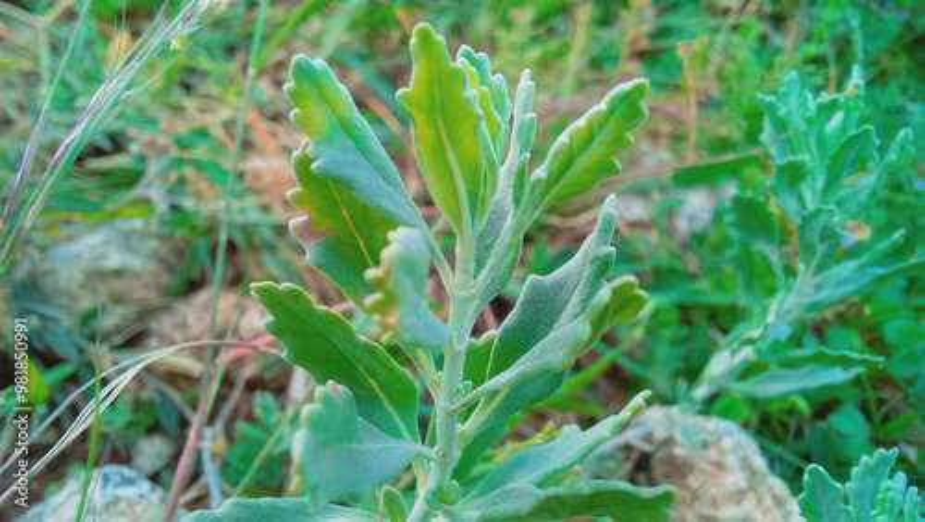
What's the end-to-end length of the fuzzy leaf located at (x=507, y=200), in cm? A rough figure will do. 5 cm.
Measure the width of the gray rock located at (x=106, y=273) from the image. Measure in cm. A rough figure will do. 5 cm.
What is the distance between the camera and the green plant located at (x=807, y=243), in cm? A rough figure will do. 31 cm.
